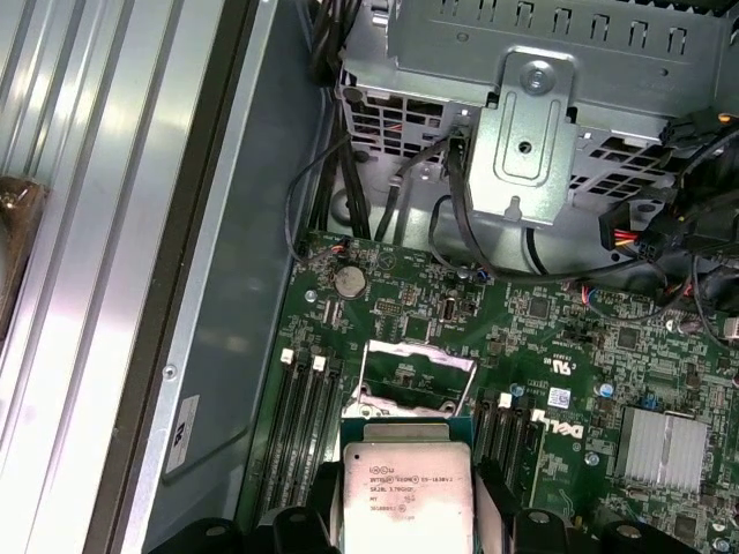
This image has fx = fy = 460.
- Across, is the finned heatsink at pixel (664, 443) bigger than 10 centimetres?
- no
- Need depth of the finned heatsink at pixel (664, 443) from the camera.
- 27.4 centimetres
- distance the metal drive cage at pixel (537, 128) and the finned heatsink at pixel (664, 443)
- 20.5 centimetres
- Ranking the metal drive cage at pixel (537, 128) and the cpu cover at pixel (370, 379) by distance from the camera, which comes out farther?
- the cpu cover
